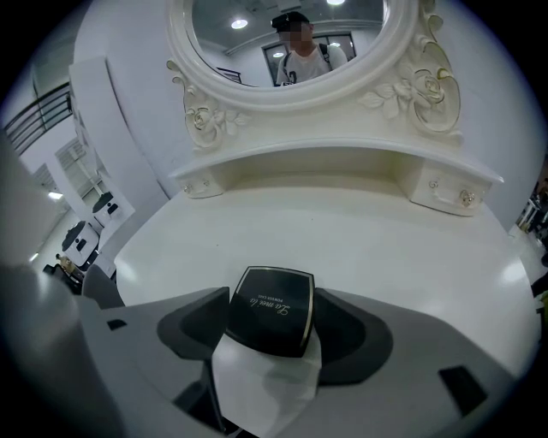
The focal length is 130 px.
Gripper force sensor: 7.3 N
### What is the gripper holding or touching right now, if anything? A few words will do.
A black case with gold trim

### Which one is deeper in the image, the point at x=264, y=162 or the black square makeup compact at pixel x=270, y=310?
The point at x=264, y=162

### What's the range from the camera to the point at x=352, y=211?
~6.5 inches

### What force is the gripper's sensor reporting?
The gripper's force sensor is reporting 7.3 N.

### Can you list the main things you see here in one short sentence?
I can see a white dressing table with carved flowers, a mirror reflecting a person in a cap, small drawers, a black case and the gripper.

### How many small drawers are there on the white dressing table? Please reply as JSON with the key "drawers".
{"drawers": 2}

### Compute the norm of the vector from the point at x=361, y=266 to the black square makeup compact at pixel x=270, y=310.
~3.8 inches

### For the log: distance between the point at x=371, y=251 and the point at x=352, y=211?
~2.7 inches

